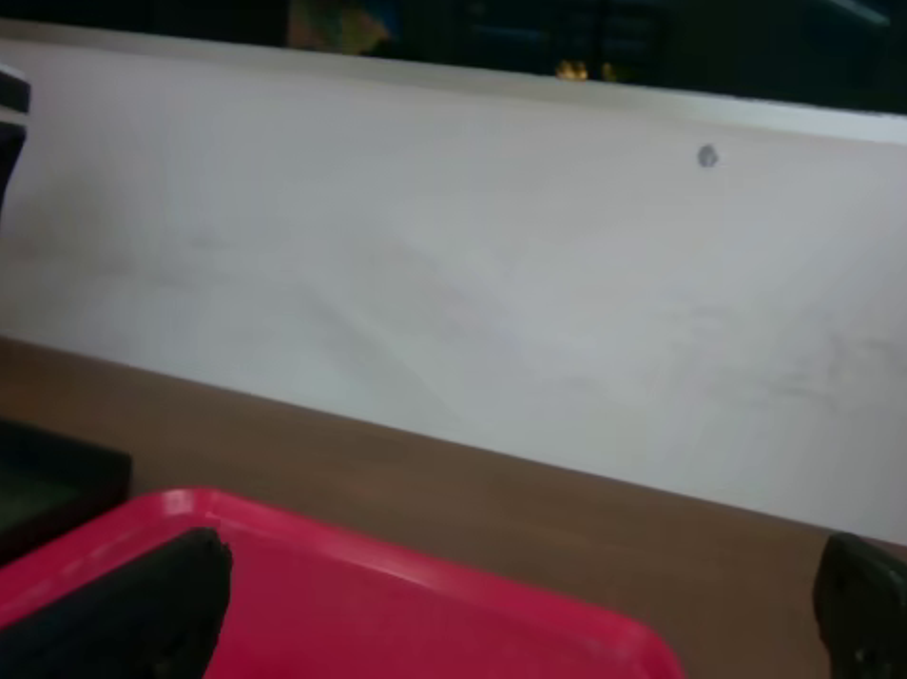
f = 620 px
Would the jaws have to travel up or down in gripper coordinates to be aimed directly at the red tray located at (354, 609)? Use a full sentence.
To aim directly at the red tray located at (354, 609), the end effector must shift, in its own frame, down.
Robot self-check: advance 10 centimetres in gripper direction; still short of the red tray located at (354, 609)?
yes
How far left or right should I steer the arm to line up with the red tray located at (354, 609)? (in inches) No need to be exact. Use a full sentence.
Measured left/right from the fingertips, the red tray located at (354, 609) sits 4 inches left.
